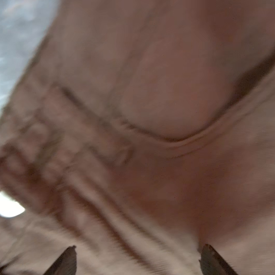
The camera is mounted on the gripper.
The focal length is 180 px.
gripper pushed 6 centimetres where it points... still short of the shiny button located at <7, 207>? no
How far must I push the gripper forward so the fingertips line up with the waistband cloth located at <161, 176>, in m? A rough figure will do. Still 0.03 metres.
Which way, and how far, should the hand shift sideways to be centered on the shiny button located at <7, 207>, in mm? It comes to 87 millimetres left.
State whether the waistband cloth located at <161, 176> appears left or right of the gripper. Going by the photo, right.
